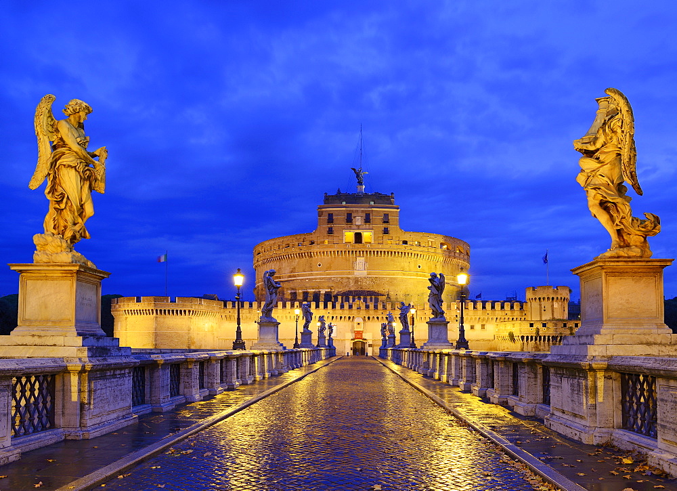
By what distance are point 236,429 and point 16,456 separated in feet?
10.3

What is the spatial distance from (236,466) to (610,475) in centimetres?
352

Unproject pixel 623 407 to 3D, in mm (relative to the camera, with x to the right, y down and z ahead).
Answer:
(3100, 1758, 7230)

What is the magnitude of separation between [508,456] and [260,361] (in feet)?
45.6

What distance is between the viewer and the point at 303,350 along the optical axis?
33094 millimetres

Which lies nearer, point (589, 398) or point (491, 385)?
point (589, 398)

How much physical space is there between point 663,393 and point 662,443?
45cm

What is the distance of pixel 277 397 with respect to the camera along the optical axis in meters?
14.1

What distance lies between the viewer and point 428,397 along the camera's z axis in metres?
14.1

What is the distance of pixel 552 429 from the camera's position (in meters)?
8.55

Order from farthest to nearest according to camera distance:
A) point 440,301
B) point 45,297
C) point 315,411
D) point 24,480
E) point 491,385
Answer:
1. point 440,301
2. point 491,385
3. point 315,411
4. point 45,297
5. point 24,480

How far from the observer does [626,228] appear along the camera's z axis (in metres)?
8.07

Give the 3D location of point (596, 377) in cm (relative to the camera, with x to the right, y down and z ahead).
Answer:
(283, 144, 729)

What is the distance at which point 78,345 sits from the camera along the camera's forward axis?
7.97m

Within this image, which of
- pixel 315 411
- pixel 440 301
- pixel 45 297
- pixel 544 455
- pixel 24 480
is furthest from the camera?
pixel 440 301

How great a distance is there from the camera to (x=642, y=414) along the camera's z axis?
22.3 feet

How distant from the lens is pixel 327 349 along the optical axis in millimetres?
59281

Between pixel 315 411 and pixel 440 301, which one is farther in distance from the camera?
pixel 440 301

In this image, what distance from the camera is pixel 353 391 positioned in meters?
15.9

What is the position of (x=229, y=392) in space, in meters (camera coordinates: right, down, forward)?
(-2.41, 3.25, 14.74)

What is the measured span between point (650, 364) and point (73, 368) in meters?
6.13

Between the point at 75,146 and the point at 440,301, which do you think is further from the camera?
the point at 440,301

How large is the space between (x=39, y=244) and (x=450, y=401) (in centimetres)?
814
